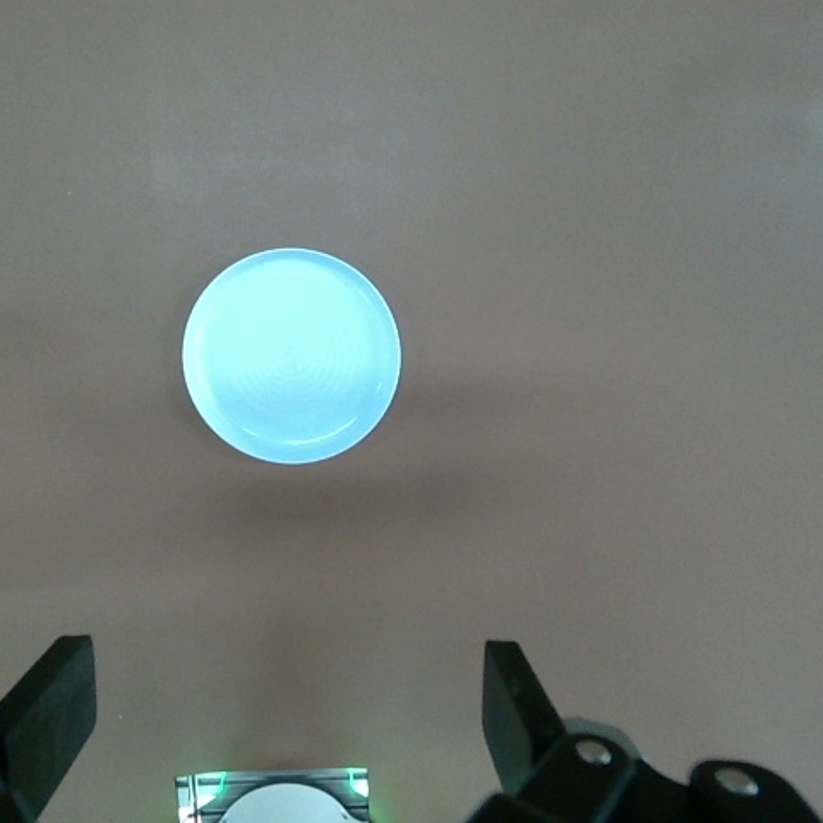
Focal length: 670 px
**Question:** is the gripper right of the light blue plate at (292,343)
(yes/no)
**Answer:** Yes.

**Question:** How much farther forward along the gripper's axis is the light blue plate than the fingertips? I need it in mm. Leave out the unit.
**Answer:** 428

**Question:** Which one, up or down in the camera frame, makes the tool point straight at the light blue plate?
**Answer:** up

